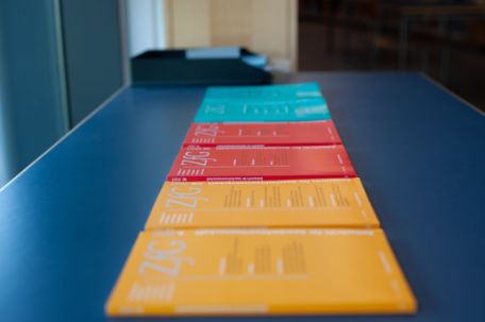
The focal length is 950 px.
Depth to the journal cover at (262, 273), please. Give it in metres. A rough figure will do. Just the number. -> 0.92
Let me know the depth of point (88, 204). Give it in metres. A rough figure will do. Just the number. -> 1.12
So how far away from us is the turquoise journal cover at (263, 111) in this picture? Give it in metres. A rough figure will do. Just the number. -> 1.51
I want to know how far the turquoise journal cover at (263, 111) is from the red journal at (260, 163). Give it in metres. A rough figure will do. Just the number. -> 0.31
